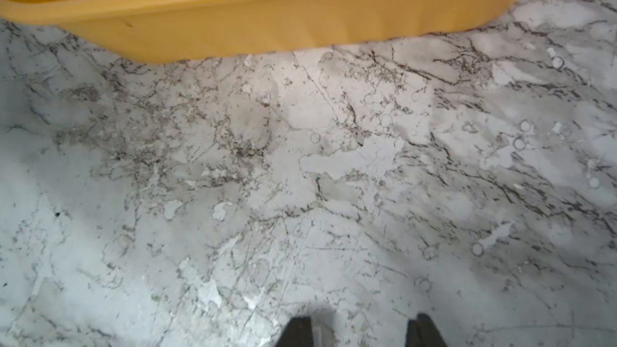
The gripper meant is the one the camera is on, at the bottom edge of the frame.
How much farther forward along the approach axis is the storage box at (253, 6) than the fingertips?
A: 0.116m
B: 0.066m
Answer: B
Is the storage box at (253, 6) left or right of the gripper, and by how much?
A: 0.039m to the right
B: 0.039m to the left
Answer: B
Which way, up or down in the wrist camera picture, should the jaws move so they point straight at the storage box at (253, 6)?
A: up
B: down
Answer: A
